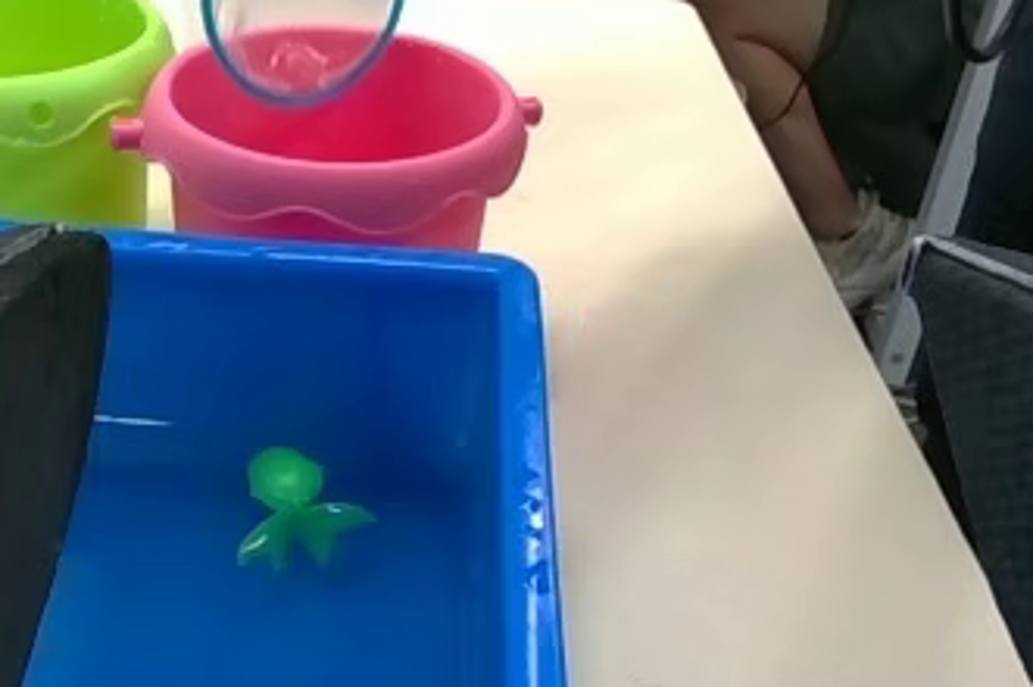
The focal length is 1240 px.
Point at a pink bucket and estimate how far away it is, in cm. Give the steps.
Location: (401, 163)
Opposite edges: (117, 124), (525, 148)
Size in pixels = √((525 - 117)² + (148 - 124)²) = 409 px
Real size ≈ 12.0 cm
Distance = focal length × real size / size in pixels = 1240 × 12.0 / 409 = 36.4 cm
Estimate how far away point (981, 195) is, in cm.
82.6
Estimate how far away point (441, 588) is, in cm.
30.1
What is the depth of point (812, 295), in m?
0.463
